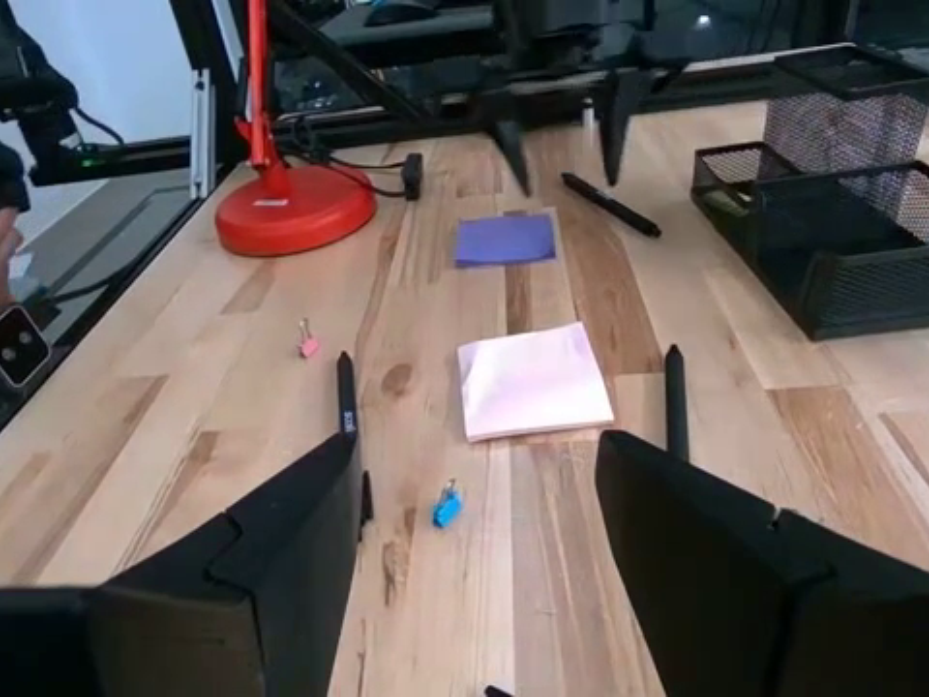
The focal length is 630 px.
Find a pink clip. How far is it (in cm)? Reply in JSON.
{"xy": [308, 347], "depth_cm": 41.5}
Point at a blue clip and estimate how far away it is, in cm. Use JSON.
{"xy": [446, 512], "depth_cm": 28.8}
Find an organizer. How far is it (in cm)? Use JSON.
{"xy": [846, 126], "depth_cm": 42.7}
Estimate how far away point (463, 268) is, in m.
0.477
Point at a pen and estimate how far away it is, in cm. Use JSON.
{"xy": [575, 182], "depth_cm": 55.8}
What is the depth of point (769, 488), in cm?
28.0
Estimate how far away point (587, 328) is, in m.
0.396
